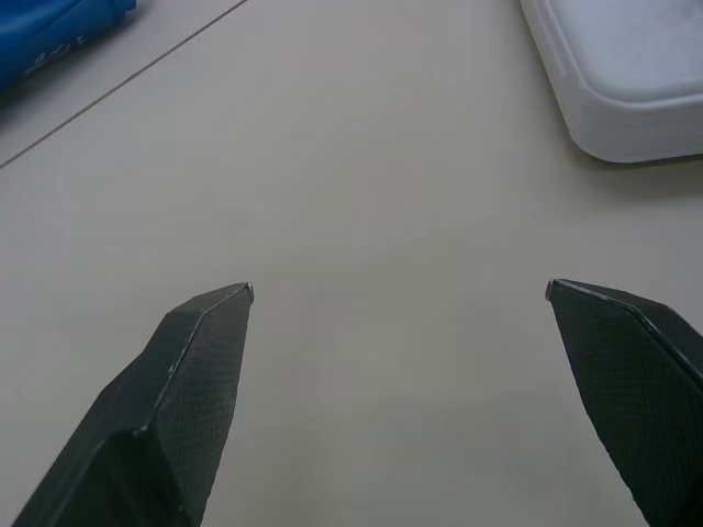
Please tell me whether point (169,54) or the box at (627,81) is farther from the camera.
point (169,54)
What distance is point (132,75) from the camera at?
274 mm
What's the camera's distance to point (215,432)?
74 mm
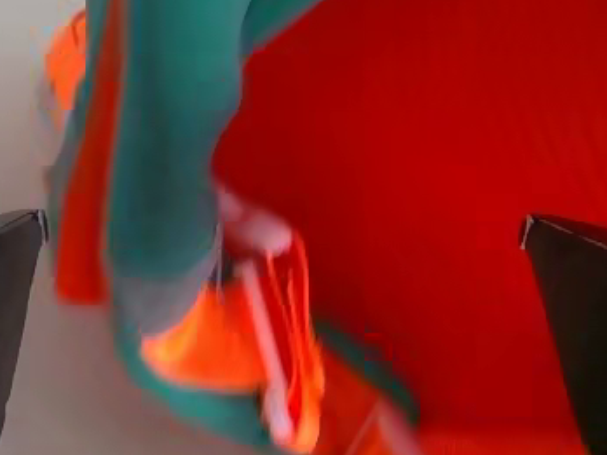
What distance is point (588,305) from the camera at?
87 mm
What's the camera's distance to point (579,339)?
91 mm
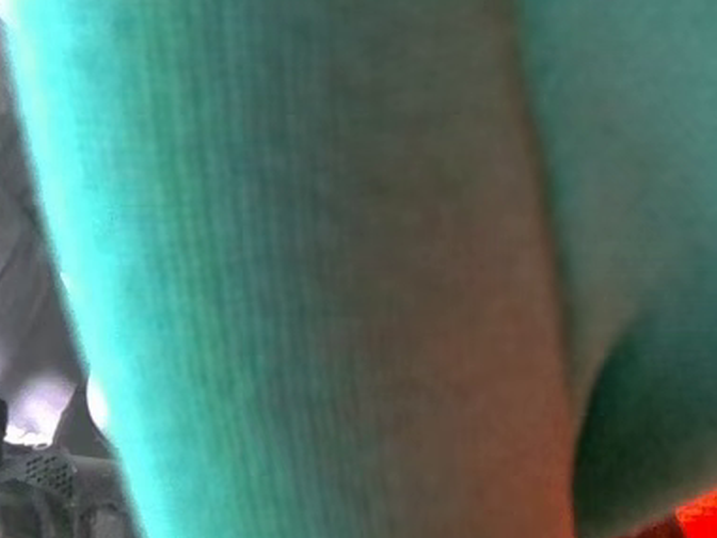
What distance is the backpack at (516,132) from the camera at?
58 mm
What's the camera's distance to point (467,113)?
56 mm
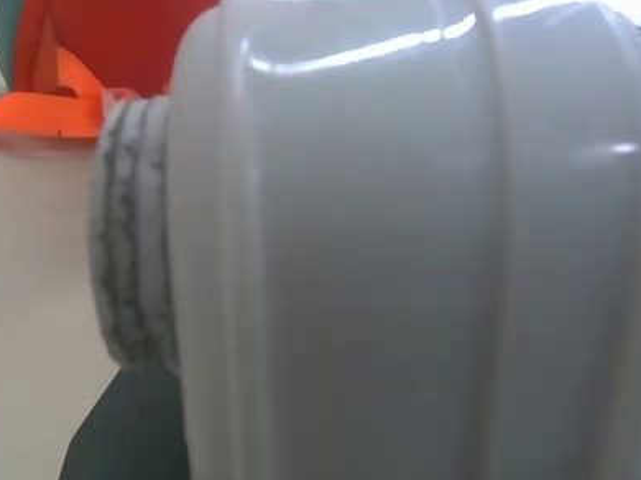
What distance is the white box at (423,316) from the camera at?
55 mm
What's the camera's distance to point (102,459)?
60 mm
